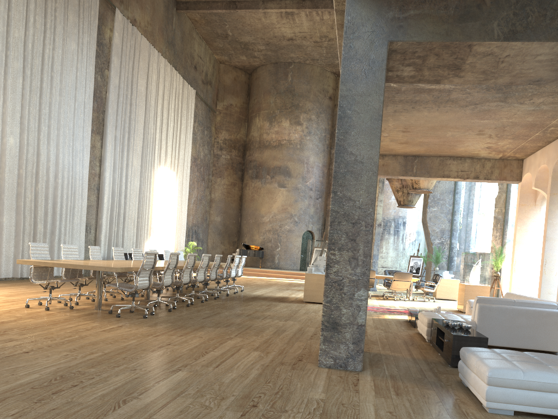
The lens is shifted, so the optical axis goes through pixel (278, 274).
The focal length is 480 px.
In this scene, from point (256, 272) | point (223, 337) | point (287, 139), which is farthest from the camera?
point (287, 139)

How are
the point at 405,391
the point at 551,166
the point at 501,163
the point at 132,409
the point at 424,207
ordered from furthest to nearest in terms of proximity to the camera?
the point at 424,207 → the point at 501,163 → the point at 551,166 → the point at 405,391 → the point at 132,409

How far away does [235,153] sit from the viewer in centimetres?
2763

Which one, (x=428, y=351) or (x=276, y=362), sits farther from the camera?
(x=428, y=351)

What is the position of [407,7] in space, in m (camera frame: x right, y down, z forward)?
(1.25, -2.58, 4.64)

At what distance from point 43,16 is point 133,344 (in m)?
10.8

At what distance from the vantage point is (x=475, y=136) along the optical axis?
9923 mm

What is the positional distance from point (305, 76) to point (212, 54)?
508 cm

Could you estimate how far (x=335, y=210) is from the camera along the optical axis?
480 centimetres

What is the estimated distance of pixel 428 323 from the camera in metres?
6.92

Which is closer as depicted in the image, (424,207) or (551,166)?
(551,166)

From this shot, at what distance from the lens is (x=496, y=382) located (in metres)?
3.68

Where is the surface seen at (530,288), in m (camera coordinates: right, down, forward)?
(6.18, 0.36, 11.76)

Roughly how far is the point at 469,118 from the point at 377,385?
21.1 feet

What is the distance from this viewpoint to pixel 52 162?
12.9 meters

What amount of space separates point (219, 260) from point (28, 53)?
22.6ft

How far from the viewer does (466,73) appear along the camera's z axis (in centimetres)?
532

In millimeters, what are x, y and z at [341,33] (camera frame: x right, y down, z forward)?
(759, -2932, 5826)

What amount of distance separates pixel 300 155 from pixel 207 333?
21193 millimetres

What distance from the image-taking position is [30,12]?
11565 millimetres

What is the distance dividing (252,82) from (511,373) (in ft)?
88.2

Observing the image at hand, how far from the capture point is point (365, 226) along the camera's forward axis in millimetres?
4758

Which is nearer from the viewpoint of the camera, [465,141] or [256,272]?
[465,141]
